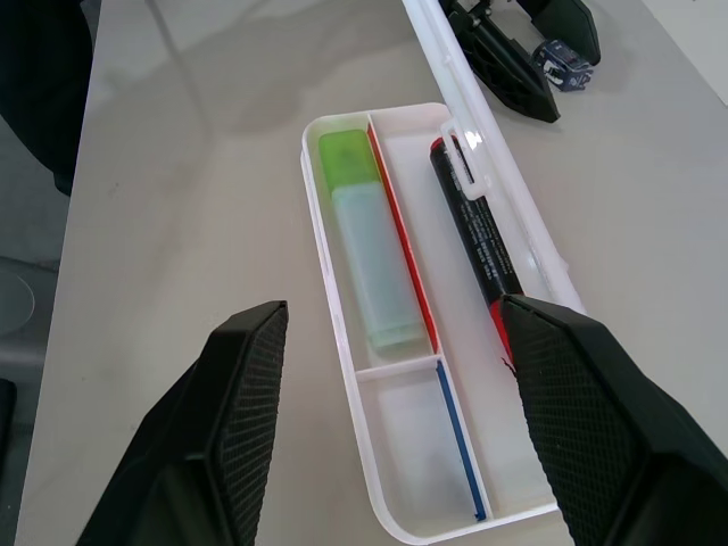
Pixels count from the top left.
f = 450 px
From the camera, how far is pixel (91,204) (cm)? Answer: 24.5
What's the range from the camera to the light green marker at pixel (374,243) (cm)? Answer: 22.7
how far is it pixel (247,406) to the light green marker at pixel (374,243)
I need it in cm. Answer: 16.2
At what distance from the camera does the red marker at pixel (474,232) appear (cm)? Answer: 22.4
How far from pixel (72,329) is the red marker at pixel (474,232) (cm)? Answer: 20.0
Please tell me the depth of pixel (370,129) as seen from the camera. I need it in cm. Answer: 25.0
How far is pixel (370,129) located from pixel (174,61) (cm)? Answer: 15.5
